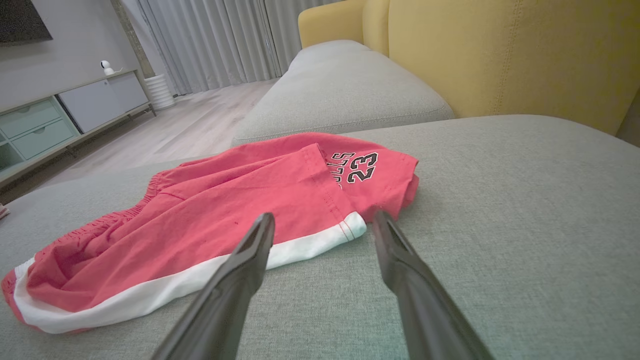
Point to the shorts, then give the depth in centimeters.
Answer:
(225, 220), 21.2 centimeters

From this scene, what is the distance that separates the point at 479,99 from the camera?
1.712ft

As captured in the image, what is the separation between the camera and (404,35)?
100.8cm

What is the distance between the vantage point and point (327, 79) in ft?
2.557

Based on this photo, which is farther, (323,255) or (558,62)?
(558,62)

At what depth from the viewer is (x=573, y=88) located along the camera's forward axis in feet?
1.432

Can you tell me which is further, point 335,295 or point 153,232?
point 153,232

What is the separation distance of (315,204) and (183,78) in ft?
13.608

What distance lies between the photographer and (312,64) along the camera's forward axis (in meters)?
1.113

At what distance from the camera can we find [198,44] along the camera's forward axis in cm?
320.4

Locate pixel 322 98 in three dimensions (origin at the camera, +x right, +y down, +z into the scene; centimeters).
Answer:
(0.5, -26.1, 63.3)

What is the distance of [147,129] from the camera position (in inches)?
88.32

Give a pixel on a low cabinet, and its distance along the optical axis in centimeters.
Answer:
[65,110], 174.6 centimeters

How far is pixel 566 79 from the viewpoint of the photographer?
42.9cm

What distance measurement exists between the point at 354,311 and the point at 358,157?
0.157 metres

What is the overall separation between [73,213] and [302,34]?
2.762 meters

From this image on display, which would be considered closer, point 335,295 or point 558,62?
point 335,295

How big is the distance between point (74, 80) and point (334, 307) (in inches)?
123.28

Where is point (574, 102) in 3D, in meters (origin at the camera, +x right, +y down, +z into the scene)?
(0.491, -0.189, 0.451)
